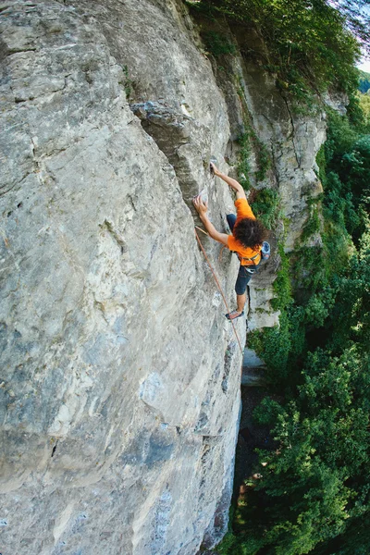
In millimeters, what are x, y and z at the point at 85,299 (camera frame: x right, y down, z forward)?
(-1020, 223, 4238)

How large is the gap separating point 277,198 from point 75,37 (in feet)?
24.8

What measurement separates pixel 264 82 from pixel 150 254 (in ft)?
25.7

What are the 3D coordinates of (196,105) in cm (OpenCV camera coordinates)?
(21, -311, 748)

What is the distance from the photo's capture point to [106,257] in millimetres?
4414

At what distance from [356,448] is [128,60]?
1003 cm

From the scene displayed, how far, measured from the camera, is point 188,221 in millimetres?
5664

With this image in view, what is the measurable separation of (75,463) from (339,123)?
527 inches

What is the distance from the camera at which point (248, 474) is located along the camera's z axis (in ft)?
40.3

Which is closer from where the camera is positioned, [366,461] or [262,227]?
[262,227]

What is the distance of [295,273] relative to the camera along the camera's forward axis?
40.8ft

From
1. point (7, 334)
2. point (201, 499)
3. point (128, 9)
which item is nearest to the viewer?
point (7, 334)

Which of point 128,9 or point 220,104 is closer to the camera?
point 128,9

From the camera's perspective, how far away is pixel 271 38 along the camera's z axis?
34.8 ft

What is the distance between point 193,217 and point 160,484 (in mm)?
4048

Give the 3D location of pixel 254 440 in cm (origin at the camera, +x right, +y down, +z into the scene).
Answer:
(216, 504, 1277)

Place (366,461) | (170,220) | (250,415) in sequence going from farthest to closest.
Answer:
(250,415) > (366,461) > (170,220)

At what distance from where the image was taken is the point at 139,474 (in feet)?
18.4

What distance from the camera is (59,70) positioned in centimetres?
420

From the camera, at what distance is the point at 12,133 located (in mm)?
3777

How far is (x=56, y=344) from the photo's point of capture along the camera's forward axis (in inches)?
157

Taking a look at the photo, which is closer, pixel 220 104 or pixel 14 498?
pixel 14 498

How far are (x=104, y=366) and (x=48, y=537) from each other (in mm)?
2131
